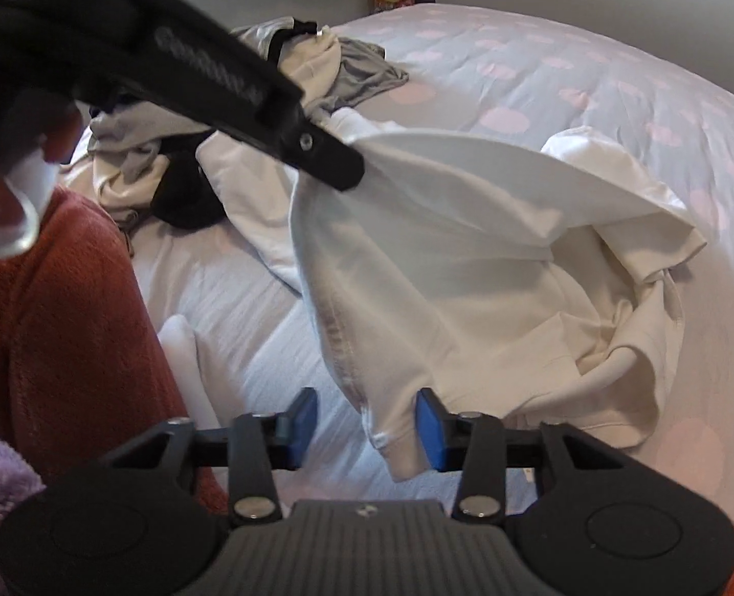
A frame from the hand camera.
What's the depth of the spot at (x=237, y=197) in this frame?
about 34.3 cm
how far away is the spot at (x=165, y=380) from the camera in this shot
about 20.9 cm
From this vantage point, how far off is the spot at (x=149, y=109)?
about 37.9 cm
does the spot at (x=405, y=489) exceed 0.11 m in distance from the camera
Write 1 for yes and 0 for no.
1
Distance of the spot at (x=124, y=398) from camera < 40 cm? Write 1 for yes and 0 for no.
1
